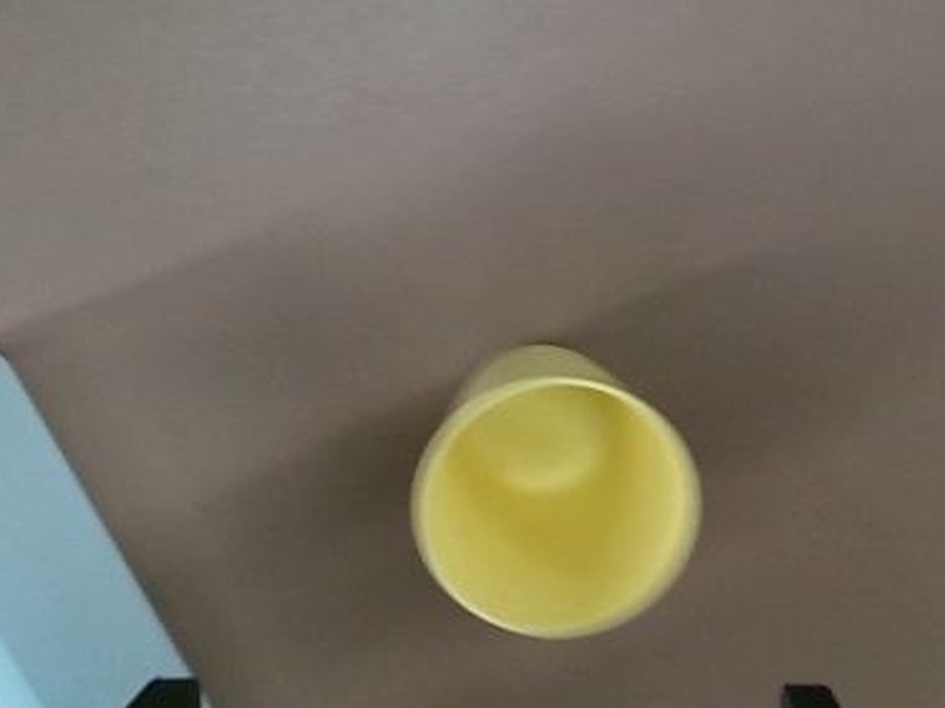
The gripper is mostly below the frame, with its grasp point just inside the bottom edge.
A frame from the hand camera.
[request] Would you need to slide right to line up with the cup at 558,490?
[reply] Yes
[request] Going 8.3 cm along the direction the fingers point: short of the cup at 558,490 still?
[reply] Yes
